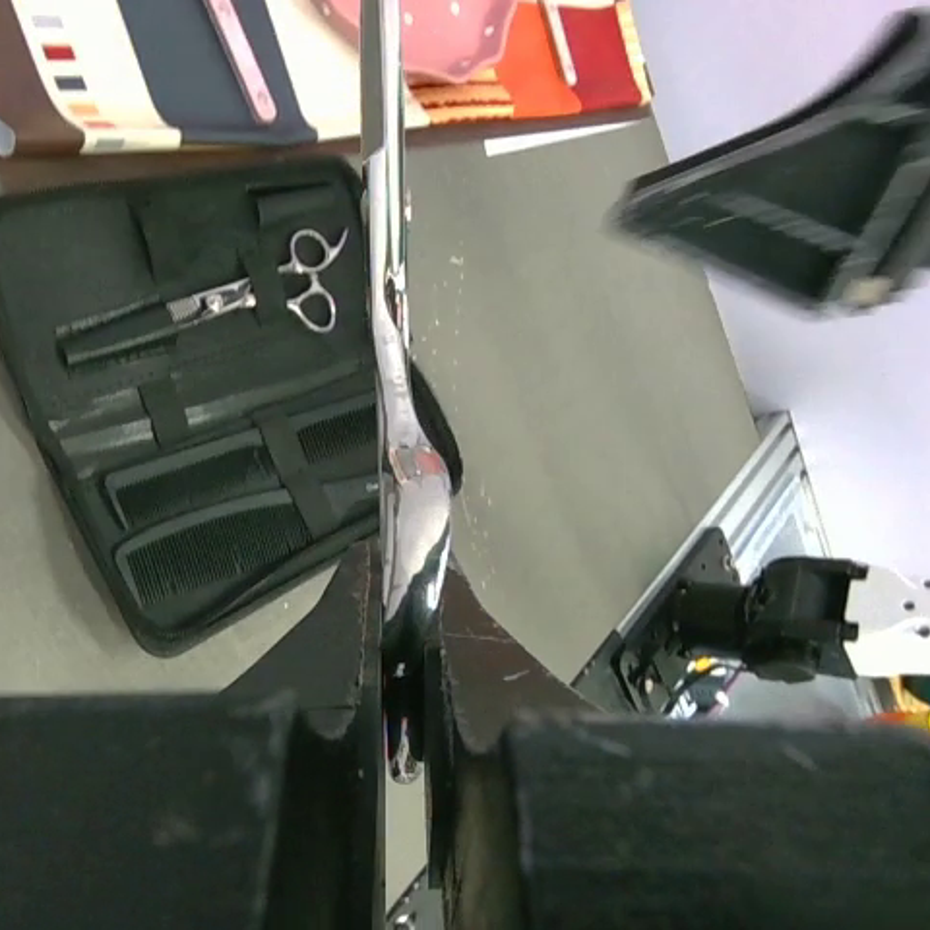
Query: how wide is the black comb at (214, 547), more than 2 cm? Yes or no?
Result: yes
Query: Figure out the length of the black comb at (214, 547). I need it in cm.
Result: Roughly 9.2 cm at its longest.
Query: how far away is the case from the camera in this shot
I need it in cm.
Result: Looks like 37.6 cm.
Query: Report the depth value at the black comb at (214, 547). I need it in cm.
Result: The black comb at (214, 547) sits about 36.6 cm away.
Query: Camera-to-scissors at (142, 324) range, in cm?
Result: 35.6 cm or so.
